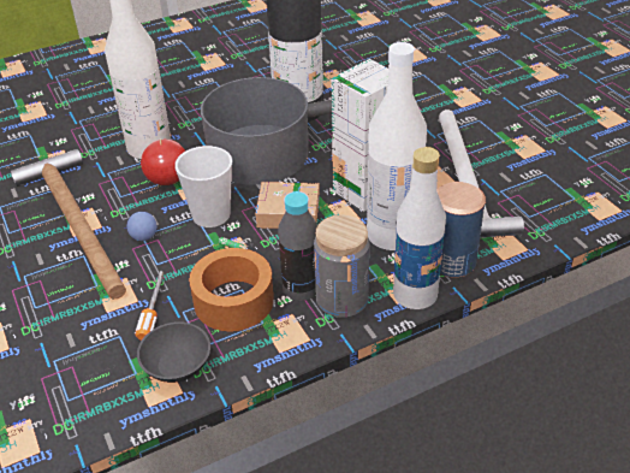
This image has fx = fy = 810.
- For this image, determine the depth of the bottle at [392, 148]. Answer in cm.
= 104.5
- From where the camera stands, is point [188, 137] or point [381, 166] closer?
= point [381, 166]
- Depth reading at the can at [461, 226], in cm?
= 105.2
